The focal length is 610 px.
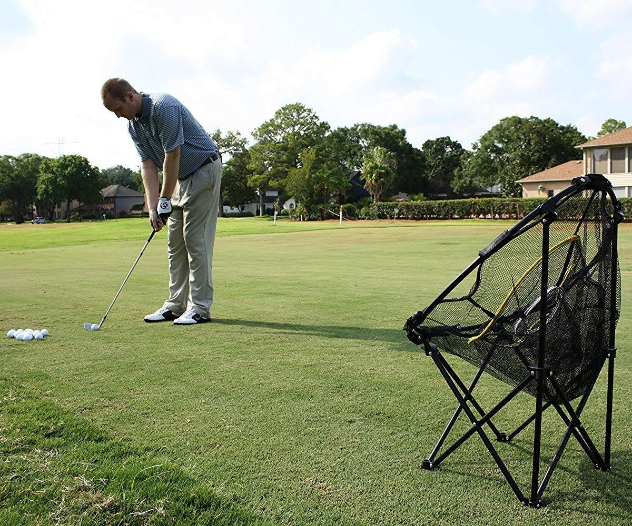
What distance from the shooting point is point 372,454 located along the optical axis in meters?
3.01

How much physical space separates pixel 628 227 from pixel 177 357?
3254cm

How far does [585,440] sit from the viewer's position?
2.83 metres

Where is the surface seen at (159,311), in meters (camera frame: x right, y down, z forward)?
(-1.67, 0.52, 6.49)

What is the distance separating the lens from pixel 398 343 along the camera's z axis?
210 inches

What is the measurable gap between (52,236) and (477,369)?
35.1 meters

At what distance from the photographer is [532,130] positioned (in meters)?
75.1

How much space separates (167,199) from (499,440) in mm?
4247

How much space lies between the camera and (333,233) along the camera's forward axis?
32.1m

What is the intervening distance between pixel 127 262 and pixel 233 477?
12.6 metres

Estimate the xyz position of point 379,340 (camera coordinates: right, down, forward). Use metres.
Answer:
(0.58, 0.70, 5.48)

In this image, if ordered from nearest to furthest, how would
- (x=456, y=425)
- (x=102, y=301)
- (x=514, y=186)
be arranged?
1. (x=456, y=425)
2. (x=102, y=301)
3. (x=514, y=186)

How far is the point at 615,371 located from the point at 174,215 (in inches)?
177

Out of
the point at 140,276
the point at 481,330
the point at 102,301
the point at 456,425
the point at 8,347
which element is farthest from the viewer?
the point at 140,276

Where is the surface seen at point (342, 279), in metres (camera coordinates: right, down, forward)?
(0.45, 0.27, 10.37)

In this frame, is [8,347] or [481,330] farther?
[8,347]

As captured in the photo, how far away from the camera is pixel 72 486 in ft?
8.46

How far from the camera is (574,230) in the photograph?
2.79 m

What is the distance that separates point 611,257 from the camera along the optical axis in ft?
9.34

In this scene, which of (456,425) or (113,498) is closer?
(113,498)

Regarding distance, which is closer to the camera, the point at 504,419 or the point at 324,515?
the point at 324,515

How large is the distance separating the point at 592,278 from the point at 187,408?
2352 millimetres

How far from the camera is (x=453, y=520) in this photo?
7.82ft
